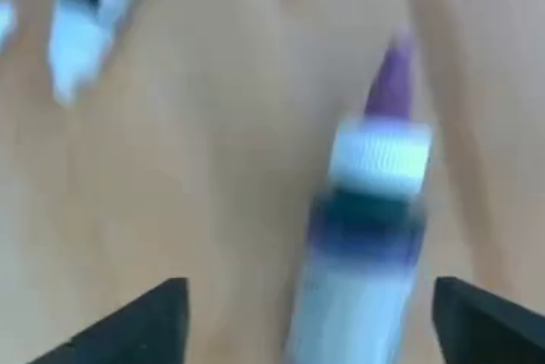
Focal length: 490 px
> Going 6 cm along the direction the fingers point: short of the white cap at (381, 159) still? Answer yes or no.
no
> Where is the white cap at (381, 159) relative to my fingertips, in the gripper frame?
right 1.7 cm, then up 2.5 cm, then forward 3.3 cm
